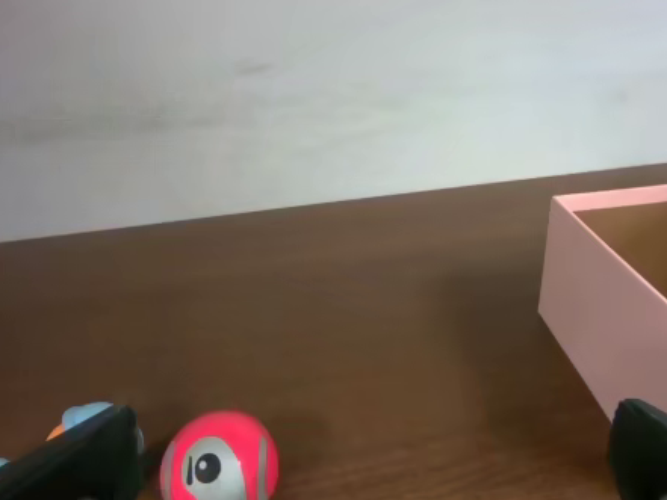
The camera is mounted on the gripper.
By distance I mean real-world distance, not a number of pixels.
dist the spot at (528, 159) to the spot at (221, 130)?
=> From the spot at (528, 159) to the spot at (221, 130) it is 387 millimeters.
closest to cam between the spot at (21, 491) and the spot at (312, 319)?
=> For the spot at (21, 491) versus the spot at (312, 319), closer to the camera is the spot at (21, 491).
Find the distance between the spot at (221, 130) and the camera.
=> The spot at (221, 130) appears at a camera distance of 588 millimeters.
How far apart, point to point, are the spot at (188, 64) and the spot at (105, 8)?
=> The straight-line distance between the spot at (188, 64) and the spot at (105, 8) is 92 millimeters.
Tell me how far into the scene the spot at (105, 8) sits, measured from the camera.
=> The spot at (105, 8) appears at a camera distance of 527 millimeters.
Checking: how far is the spot at (188, 64) from my camera right now?
=> The spot at (188, 64) has a depth from the camera of 554 millimeters.
